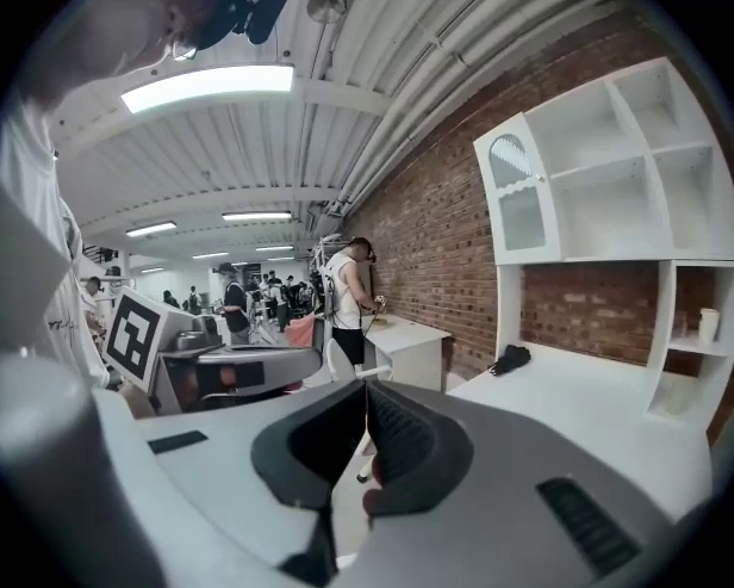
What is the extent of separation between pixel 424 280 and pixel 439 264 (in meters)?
0.25

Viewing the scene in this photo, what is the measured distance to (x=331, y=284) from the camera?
1.55 metres

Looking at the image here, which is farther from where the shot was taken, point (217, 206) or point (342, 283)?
point (217, 206)

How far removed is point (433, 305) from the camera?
5.317ft

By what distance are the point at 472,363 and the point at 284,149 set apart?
9.713ft

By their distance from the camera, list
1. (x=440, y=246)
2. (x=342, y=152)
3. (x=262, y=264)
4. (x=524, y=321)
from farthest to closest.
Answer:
1. (x=262, y=264)
2. (x=342, y=152)
3. (x=440, y=246)
4. (x=524, y=321)

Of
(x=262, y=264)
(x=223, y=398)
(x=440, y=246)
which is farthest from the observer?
(x=262, y=264)

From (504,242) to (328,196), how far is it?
9.860ft

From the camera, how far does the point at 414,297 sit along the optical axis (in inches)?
74.06

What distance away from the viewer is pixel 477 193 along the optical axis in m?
1.03

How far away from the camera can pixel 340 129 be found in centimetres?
153.6

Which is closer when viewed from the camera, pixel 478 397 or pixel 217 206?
pixel 478 397

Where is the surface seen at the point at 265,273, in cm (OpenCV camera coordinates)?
(-235.6, -46.5, 381.8)

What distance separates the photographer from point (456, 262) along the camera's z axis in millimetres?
1309

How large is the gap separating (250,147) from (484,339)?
9.897 ft

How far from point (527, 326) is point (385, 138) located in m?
1.90

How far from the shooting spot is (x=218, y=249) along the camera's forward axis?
3595mm

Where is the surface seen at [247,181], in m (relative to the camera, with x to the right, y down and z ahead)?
(-1.817, -1.698, 2.161)

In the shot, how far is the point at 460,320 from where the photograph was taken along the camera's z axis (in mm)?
1337

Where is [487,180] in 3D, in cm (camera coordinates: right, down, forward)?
(57.1, -53.2, 66.9)

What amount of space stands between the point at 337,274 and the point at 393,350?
761 millimetres

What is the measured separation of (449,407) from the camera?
0.229 ft
